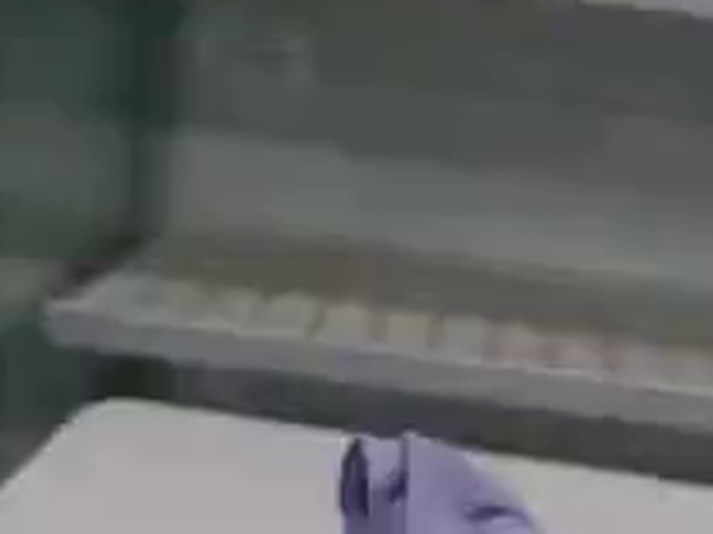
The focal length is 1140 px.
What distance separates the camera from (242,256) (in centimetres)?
133.5

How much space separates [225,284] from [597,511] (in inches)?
26.76

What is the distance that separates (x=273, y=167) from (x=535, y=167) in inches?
12.45

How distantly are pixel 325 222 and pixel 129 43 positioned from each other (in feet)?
0.998

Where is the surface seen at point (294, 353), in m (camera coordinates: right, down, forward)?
(-0.057, 0.083, 1.082)

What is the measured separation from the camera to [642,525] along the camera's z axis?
60.4 centimetres

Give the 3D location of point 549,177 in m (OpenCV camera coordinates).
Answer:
(0.234, -0.105, 1.380)

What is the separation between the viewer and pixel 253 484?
60.9 centimetres

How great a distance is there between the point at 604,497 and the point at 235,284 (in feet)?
2.172

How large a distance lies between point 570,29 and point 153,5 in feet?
1.568

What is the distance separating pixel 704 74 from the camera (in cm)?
133.4

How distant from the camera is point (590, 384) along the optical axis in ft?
3.457

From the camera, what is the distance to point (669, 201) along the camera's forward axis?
136.7cm

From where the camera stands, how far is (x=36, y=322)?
109.9cm

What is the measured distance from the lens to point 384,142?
4.578ft

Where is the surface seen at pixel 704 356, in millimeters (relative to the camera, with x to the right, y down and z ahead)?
(361, 93, 1154)

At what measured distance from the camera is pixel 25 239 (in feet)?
3.474

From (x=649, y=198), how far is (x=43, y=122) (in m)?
0.699
